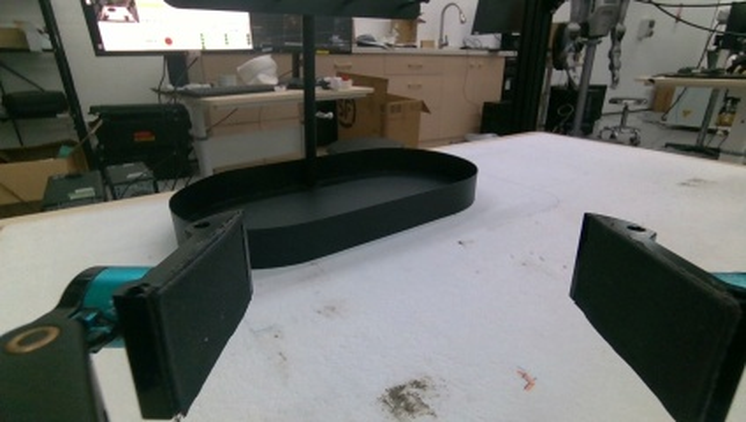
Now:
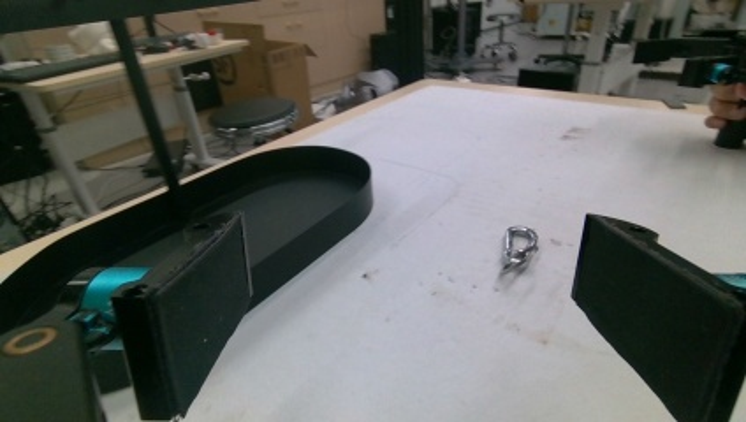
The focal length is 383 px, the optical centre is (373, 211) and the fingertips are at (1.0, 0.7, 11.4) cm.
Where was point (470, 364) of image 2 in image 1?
[552, 313]
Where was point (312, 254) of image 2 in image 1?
[415, 219]
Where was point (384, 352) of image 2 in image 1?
[471, 290]
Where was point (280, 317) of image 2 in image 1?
[382, 254]
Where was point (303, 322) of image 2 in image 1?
[401, 260]
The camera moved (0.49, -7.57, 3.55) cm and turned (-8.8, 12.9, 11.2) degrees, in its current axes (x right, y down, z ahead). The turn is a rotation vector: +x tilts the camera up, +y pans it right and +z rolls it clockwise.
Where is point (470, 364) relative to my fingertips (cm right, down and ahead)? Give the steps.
In image 1: (552, 313)
Lens distortion: small
Without the rotation = (552, 313) rotated by (8.8, -12.9, -11.2) degrees = (462, 222)
Shift in y = 222 − 364 = -142 px
Pixels from centre = 222 − 211 = 11 px
Depth = (focal length × move down − pixels from centre × move ahead) ÷ shift = (383 × (-7.57) − 11 × 3.55) ÷ (-142) = (-2899.31 − 39.05) ÷ (-142) = -2938.36 ÷ (-142) = 20.7 cm
Right of the camera = (x − centre x) × depth ÷ focal length = (470 − 373) × 20.7 ÷ 383 = 5.2 cm
Down from the camera = (y − centre y) × depth ÷ focal length = (364 − 211) × 20.7 ÷ 383 = 8.3 cm
Offset = (right, down, depth) − fingertips = (5.2, 8.3, 20.7) − (1.0, 0.7, 11.4) = (4.2, 7.6, 9.3) cm
Would closing now pinch that exact spot? no
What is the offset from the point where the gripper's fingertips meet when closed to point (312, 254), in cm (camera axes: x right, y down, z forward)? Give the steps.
In image 1: (415, 219)
Lens distortion: small
Without the rotation = (415, 219) rotated by (8.8, -12.9, -11.2) degrees = (324, 160)
Shift in y = 160 − 254 = -94 px
Pixels from centre = 160 − 211 = -51 px
Depth = (focal length × move down − pixels from centre × move ahead) ÷ shift = (383 × (-7.57) − (-51) × 3.55) ÷ (-94) = (-2899.31 − (-181.05)) ÷ (-94) = -2718.26 ÷ (-94) = 28.9 cm
Right of the camera = (x − centre x) × depth ÷ focal length = (312 − 373) × 28.9 ÷ 383 = -4.6 cm
Down from the camera = (y − centre y) × depth ÷ focal length = (254 − 211) × 28.9 ÷ 383 = 3.2 cm
Offset = (right, down, depth) − fingertips = (-4.6, 3.2, 28.9) − (1.0, 0.7, 11.4) = (-5.6, 2.5, 17.5) cm
Would closing now pinch that exact spot? no
